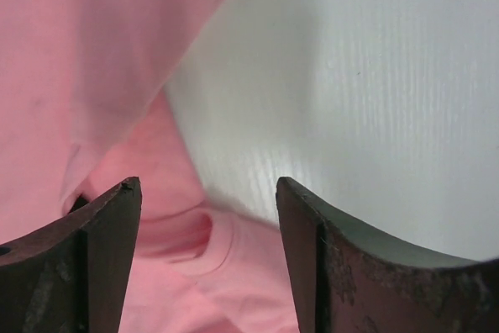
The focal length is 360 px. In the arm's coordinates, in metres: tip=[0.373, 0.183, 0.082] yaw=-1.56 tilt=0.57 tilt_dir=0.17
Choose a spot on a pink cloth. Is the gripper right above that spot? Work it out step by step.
Pink cloth: at (19, 42)
Where the gripper would land: (222, 132)
Gap right in the image ~ -0.120 m
Gap up in the image ~ 0.054 m
Image right, in the arm's axes = (cos(yaw), sin(yaw)) = (cos(-1.56), sin(-1.56)) = (0.011, -1.000)
Image up, in the arm's axes = (-sin(yaw), cos(yaw)) = (1.000, 0.011)
Move = gap right * image right + gap up * image up = -0.120 * (0.011, -1.000) + 0.054 * (1.000, 0.011) = (0.053, 0.121) m
New position = tip + move = (0.373, 0.183) + (0.053, 0.121) = (0.426, 0.304) m
Length of the move = sqrt(0.053**2 + 0.121**2) = 0.132 m
Lined up (within 0.02 m)? 0.132 >= 0.02, so no
